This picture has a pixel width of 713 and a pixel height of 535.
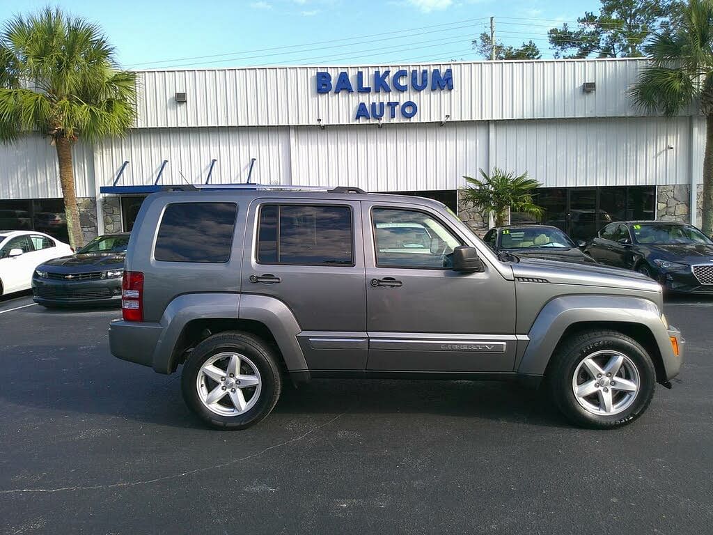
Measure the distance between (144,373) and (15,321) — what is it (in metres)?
4.86

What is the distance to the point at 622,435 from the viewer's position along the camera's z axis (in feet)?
14.2

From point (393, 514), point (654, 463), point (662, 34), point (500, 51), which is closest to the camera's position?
point (393, 514)

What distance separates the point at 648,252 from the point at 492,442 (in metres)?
8.21

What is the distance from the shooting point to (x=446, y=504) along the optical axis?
3.36m

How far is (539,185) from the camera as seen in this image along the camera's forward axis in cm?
1856

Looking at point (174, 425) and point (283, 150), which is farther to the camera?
point (283, 150)

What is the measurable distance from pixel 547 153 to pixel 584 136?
132 cm

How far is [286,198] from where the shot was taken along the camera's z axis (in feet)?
15.0

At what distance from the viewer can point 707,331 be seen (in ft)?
26.1

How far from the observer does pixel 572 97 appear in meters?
18.4

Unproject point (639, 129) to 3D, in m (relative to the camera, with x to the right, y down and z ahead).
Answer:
(9.40, -4.57, 18.72)

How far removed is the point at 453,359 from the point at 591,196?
1662cm

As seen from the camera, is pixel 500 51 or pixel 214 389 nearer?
pixel 214 389

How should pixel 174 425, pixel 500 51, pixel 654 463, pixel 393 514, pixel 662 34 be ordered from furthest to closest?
pixel 500 51, pixel 662 34, pixel 174 425, pixel 654 463, pixel 393 514

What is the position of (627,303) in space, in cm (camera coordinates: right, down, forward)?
(211, 28, 440)

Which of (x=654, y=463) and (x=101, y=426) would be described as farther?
(x=101, y=426)

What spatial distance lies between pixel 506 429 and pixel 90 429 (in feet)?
11.1

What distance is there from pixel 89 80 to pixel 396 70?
932cm

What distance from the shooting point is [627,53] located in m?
39.9

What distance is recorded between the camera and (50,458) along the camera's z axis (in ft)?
13.3

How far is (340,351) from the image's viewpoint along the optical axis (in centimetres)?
443

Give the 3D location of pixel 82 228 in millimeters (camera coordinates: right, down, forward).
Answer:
(-9545, -1371, 19641)
